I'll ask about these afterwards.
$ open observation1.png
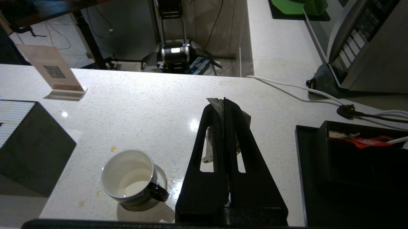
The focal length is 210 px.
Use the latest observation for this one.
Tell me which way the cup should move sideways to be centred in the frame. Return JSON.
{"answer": "right"}
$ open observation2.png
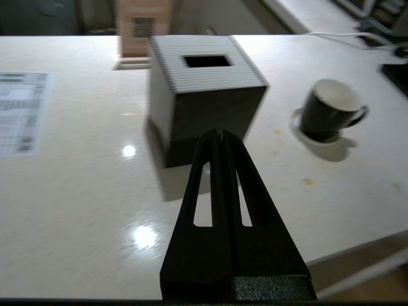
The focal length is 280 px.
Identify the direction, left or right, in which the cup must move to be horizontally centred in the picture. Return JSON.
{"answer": "left"}
